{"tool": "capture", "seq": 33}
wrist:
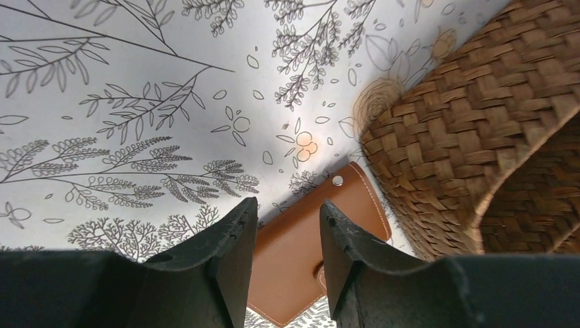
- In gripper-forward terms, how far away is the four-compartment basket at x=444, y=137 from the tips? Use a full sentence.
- In the gripper's forward direction, the gap from the tips to the four-compartment basket at x=444, y=137 measures 21 millimetres.
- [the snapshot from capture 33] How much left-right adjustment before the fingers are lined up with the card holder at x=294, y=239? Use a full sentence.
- The arm's lateral step to align the jaws with the card holder at x=294, y=239 is 4 millimetres to the right.
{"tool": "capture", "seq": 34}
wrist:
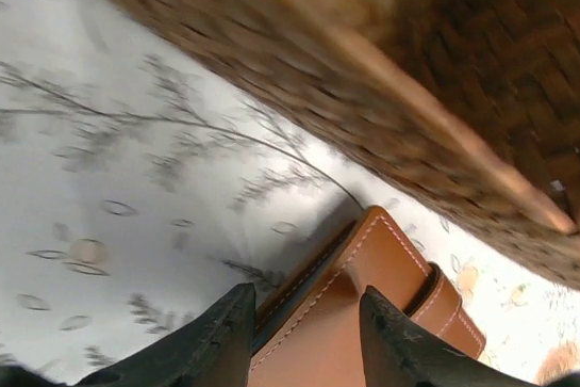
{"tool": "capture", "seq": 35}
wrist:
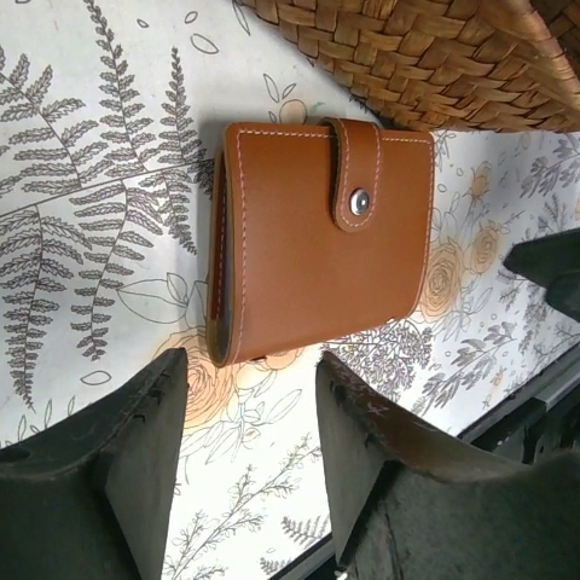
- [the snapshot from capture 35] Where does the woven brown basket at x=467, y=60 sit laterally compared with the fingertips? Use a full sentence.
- The sideways correction needed to align the end effector with the woven brown basket at x=467, y=60 is 61 millimetres to the right.
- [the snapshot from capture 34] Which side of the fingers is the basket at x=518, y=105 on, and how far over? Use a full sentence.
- The left/right gap between the gripper fingers and the basket at x=518, y=105 measures 55 millimetres to the right.
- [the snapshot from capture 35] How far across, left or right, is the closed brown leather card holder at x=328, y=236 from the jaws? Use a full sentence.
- Seen from the wrist camera, the closed brown leather card holder at x=328, y=236 is offset from the fingertips by 27 millimetres to the right.
